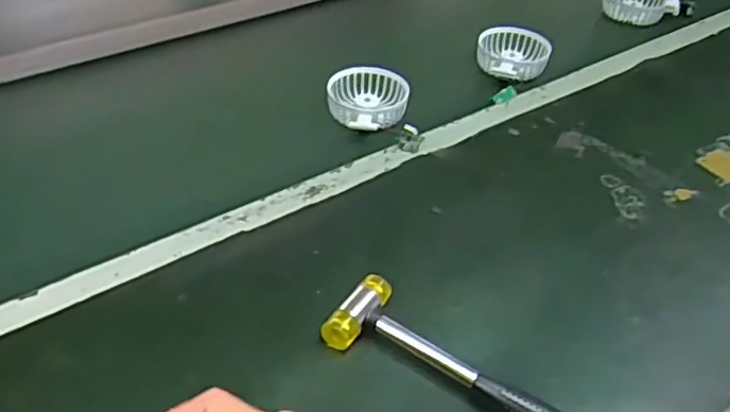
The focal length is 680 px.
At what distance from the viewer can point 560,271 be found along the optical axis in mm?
558

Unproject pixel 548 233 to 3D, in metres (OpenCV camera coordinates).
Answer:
(0.158, 0.023, 0.591)

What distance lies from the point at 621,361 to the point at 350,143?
0.341 metres

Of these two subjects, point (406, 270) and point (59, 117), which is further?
point (59, 117)

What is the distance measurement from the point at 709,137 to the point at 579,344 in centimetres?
35.4

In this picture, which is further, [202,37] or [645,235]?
[202,37]

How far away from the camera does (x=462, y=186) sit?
2.078 ft

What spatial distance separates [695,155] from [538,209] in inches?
8.65

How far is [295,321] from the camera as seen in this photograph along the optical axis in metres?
0.508

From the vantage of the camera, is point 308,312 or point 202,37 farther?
point 202,37

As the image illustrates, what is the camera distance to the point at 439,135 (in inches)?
27.78

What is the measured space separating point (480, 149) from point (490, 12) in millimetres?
375

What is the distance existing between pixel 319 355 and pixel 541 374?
0.529 feet

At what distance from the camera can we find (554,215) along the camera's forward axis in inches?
24.08

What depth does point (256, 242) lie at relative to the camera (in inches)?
21.99

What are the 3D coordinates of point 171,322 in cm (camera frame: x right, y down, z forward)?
(-14.1, 8.4, 49.6)

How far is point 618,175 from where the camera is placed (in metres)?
0.673

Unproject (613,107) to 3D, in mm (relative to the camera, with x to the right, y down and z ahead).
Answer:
(278, -110, 764)

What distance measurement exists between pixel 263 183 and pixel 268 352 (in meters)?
0.205

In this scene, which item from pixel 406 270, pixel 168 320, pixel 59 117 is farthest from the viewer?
pixel 59 117

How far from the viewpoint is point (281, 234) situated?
56.8 cm

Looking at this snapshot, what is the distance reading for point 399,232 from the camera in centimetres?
58.4

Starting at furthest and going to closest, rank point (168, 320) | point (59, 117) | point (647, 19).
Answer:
point (647, 19) → point (59, 117) → point (168, 320)
